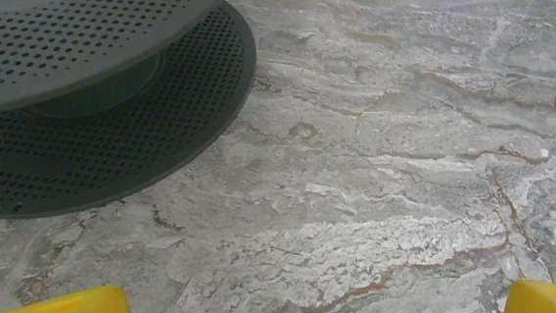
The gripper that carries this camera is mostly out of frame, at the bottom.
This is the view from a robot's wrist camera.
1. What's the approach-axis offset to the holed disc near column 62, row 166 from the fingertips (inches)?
3.7 in
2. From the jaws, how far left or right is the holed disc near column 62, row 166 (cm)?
12.3 cm to the left
